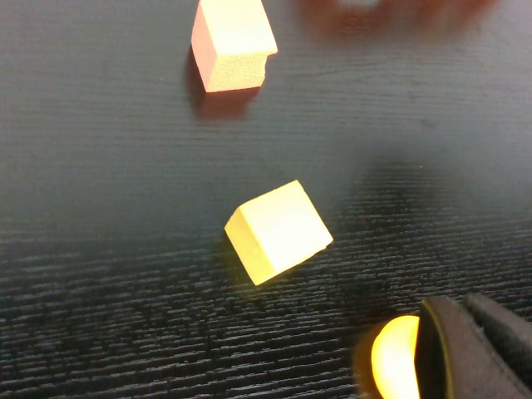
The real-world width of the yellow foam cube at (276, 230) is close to 0.05 m.
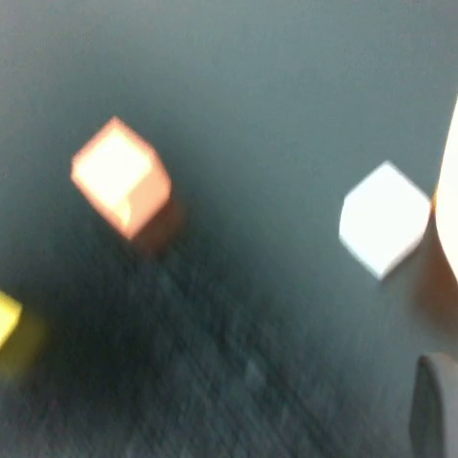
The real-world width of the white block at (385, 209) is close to 0.05 m.
